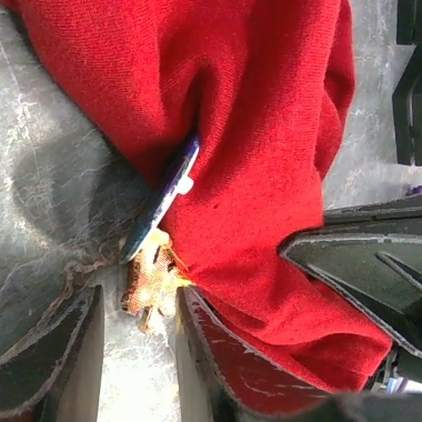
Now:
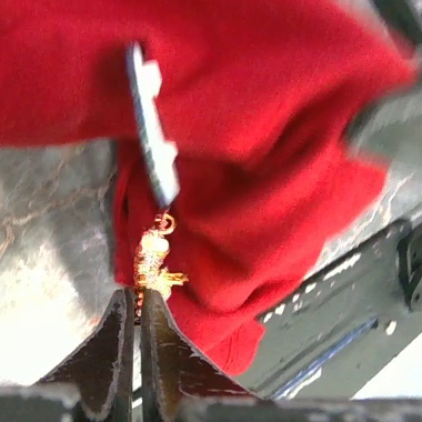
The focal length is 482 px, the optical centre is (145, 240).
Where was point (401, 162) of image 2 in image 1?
moved
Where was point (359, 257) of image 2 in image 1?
hidden
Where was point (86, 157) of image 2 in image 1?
hidden
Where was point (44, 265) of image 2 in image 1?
hidden
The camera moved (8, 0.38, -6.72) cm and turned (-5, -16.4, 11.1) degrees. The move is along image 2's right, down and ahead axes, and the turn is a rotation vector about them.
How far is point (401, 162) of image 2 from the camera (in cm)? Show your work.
Same point in image 1: it moved, so can't triangulate
Depth: about 11.4 cm
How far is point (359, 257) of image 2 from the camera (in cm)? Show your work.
Same point in image 1: hidden, so can't triangulate
Depth: about 36.8 cm
